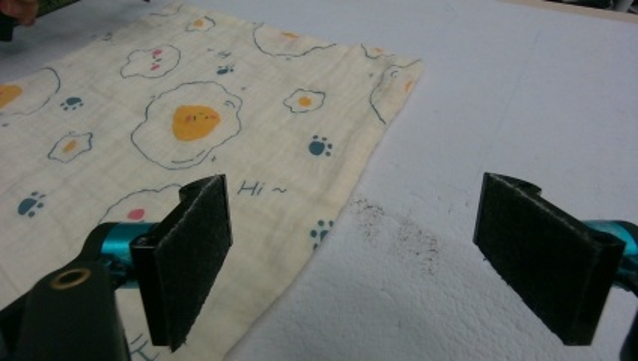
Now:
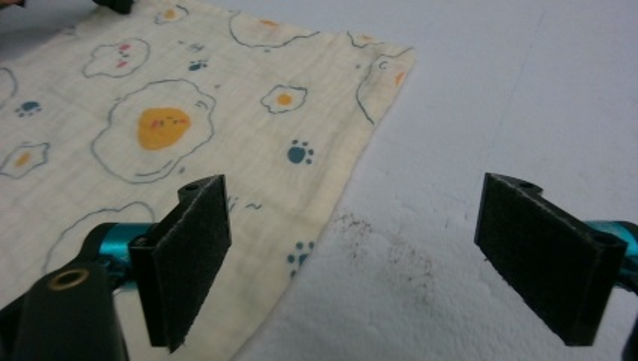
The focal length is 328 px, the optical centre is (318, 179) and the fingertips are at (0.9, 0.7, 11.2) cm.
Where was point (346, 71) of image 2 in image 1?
[360, 78]
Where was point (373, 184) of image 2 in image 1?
[385, 174]
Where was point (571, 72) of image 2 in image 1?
[562, 85]
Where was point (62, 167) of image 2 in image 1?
[105, 154]
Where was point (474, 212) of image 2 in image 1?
[474, 201]
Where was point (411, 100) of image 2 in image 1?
[419, 104]
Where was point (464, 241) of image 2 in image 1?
[465, 224]
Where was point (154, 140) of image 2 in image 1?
[187, 133]
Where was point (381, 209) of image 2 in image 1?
[392, 196]
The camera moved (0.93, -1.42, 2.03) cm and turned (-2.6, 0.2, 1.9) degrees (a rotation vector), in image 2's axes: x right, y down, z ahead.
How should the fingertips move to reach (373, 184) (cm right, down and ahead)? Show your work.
Same point in image 1: (385, 174)
Lens distortion: small
Corrected for the turn = (385, 174) rotated by (2.6, -0.2, -1.9) degrees = (383, 157)
Parallax in y = 157 - 184 = -27 px
Pixels from centre = 157 - 179 = -22 px
Depth = (focal length * move down - pixels from centre * move ahead) / parallax = (328 * (-1.42) - (-22) * 2.03) / (-27) = (-465.76 - (-44.66)) / (-27) = -421.1 / (-27) = 15.6 cm
Right of the camera = (x - centre x) * depth / focal length = (373 - 318) * 15.6 / 328 = 2.6 cm
Down from the camera = (y - centre y) * depth / focal length = (184 - 179) * 15.6 / 328 = 0.2 cm
From the fingertips = (right, down, depth) - fingertips = (2.6, 0.2, 15.6) - (0.9, 0.7, 11.2) = (1.7, -0.5, 4.4) cm
Would the fingertips close on that exact spot? no
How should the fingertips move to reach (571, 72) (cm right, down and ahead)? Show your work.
Same point in image 1: (562, 85)
Lens distortion: small, but the point shifts too little to triangulate reliably
Depth: about 20.3 cm
Right of the camera: about 15.8 cm
Down from the camera: about -6.7 cm
From the fingertips = (right, down, depth) - fingertips = (15.8, -6.7, 20.3) - (0.9, 0.7, 11.2) = (14.9, -7.4, 9.1) cm
Would the fingertips close on that exact spot? no
